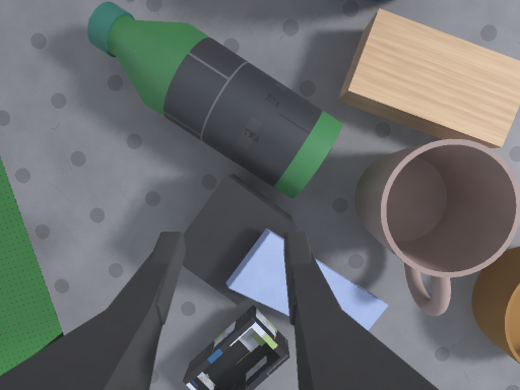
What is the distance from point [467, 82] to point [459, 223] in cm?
9.4
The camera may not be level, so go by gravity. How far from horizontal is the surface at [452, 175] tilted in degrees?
85
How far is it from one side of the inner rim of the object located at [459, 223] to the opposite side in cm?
7.2
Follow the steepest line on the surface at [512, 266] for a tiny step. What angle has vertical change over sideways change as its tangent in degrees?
89
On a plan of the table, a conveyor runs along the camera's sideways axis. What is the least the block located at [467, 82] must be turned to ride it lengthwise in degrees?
20
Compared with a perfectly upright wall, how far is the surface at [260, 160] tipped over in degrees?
47
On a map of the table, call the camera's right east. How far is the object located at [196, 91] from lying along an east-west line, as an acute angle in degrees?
33
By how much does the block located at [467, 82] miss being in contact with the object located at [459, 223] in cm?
1.5
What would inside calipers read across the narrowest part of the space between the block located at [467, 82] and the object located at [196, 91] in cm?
2.0
